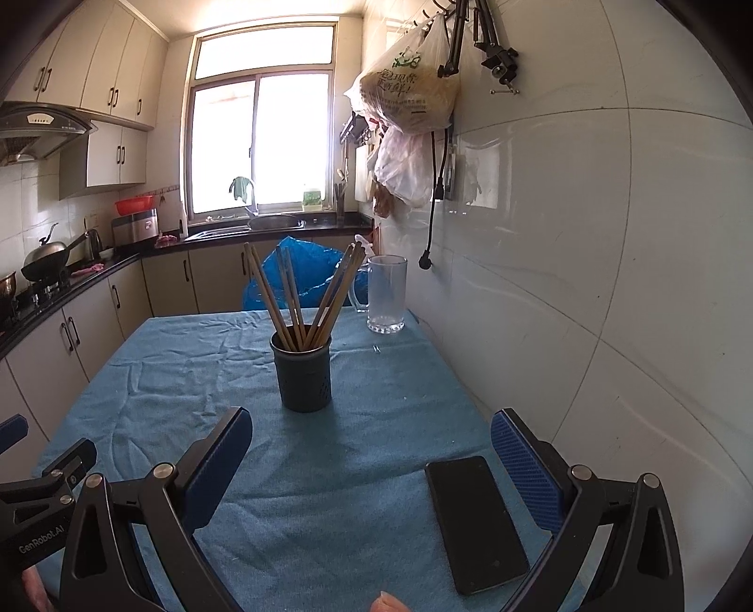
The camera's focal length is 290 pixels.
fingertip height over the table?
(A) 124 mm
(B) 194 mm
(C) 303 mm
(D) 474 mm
(B)
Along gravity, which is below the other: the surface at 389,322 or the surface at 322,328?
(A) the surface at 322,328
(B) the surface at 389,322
(B)
